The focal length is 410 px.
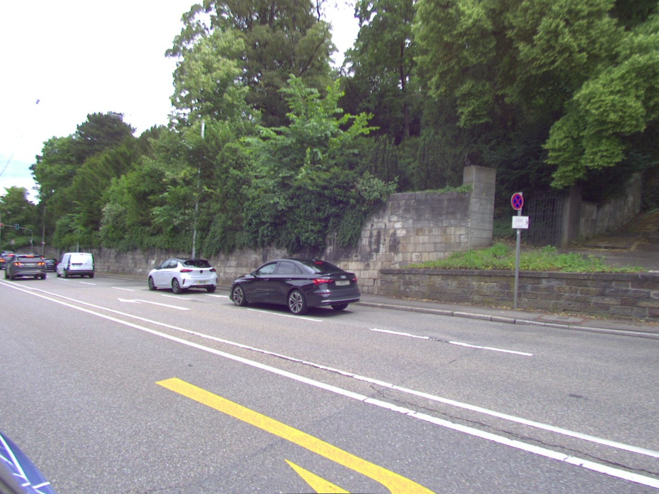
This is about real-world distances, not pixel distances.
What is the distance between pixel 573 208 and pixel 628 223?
7497mm

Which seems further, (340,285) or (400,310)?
(400,310)

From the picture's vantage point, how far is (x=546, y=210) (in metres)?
16.2

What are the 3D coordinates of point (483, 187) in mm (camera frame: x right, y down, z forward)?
(5107, -1899, 13567)

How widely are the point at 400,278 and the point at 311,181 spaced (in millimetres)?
4895

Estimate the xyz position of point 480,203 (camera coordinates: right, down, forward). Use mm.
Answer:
(4999, -1416, 13555)

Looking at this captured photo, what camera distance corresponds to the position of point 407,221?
13668mm

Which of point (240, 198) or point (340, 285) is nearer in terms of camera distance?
point (340, 285)

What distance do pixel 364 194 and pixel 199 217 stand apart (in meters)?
12.8

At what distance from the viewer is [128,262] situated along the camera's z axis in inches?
1261

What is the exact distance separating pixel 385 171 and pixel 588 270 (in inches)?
277

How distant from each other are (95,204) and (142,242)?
11.8 m

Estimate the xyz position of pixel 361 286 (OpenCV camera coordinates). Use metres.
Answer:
(0.76, 0.91, 9.77)

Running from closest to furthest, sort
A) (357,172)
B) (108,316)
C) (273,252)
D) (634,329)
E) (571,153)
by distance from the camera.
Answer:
1. (634,329)
2. (108,316)
3. (571,153)
4. (357,172)
5. (273,252)

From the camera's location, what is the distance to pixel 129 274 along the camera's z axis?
31560 millimetres

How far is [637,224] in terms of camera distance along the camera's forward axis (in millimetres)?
18499

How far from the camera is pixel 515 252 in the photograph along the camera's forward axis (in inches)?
476

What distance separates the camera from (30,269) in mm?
25763

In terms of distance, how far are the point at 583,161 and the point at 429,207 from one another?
4709 mm

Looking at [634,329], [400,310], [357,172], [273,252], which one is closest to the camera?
[634,329]

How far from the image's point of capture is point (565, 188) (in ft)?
50.5

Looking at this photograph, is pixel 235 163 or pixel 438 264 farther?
pixel 235 163

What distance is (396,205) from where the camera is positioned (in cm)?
1382
